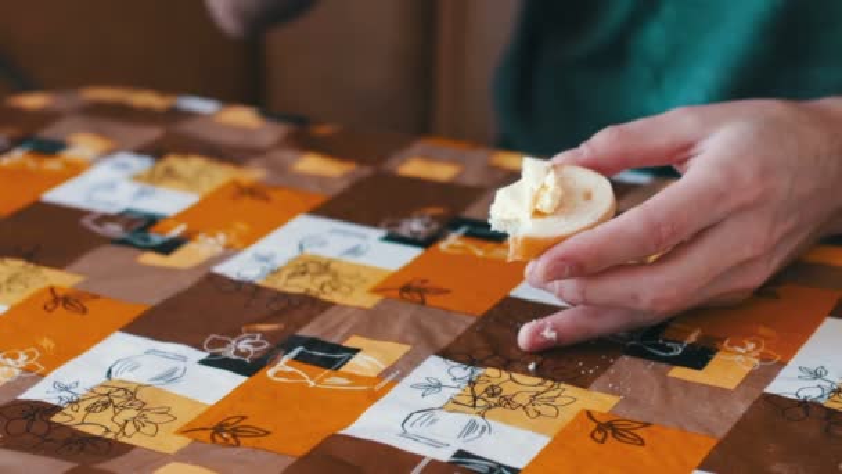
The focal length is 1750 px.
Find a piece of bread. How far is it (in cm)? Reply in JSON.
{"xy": [550, 207], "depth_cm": 83.1}
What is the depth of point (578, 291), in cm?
84.8
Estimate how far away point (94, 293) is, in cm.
92.2
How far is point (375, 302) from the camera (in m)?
0.904
